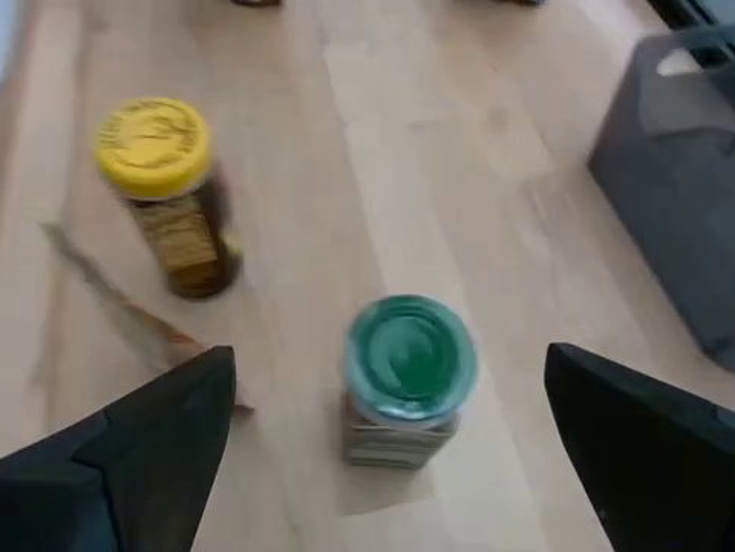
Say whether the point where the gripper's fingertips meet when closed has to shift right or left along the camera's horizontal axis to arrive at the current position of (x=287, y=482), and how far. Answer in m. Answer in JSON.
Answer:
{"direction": "left", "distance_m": 0.045}

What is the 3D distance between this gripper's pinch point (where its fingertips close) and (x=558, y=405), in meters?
0.035

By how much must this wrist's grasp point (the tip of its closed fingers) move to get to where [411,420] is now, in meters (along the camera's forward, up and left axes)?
(0.049, -0.027, -0.009)

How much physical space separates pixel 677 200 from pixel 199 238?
26.1 centimetres

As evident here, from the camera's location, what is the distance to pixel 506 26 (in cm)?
43.1

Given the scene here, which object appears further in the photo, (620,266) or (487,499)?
(620,266)

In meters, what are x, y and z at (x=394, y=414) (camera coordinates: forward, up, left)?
(0.159, -0.044, -0.008)

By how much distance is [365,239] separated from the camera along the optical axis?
31.4 cm

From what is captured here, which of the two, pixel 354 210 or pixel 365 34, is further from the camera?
pixel 365 34

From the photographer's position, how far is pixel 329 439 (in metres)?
0.253

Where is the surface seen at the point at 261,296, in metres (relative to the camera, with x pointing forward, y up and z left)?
(0.290, -0.012, 0.063)

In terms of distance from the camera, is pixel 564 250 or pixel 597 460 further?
pixel 564 250

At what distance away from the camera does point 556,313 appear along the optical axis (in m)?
0.297

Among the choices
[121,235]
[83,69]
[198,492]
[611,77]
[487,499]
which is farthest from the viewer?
[611,77]

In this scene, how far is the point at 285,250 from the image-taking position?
12.07 inches

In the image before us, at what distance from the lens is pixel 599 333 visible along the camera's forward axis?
29.2cm

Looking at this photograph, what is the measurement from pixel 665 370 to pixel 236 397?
0.237 meters

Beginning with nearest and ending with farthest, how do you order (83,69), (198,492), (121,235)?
(198,492) < (121,235) < (83,69)

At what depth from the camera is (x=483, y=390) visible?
271 millimetres

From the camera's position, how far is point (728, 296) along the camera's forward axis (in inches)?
10.46

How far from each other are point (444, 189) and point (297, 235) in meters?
0.105

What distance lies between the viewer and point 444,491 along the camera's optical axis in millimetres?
244

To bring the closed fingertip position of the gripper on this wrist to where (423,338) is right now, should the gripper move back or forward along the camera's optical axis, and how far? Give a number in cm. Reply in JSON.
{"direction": "forward", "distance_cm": 5.8}

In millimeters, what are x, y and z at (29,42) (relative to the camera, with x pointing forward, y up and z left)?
(391, 192, 278)

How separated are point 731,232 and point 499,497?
0.237 m

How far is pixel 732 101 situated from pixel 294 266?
12.89 inches

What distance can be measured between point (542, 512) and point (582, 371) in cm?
18.4
